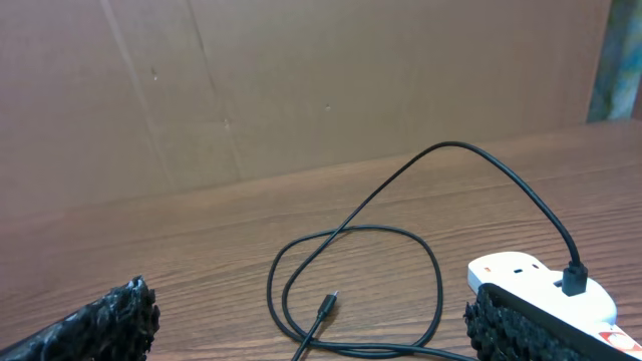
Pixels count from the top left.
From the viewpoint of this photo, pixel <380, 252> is 38.9 cm away.
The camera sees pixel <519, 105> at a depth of 59.7 cm.
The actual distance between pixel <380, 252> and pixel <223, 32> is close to 43.8 cm.
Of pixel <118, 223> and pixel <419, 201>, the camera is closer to pixel <419, 201>.
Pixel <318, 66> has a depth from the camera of 56.8 cm.
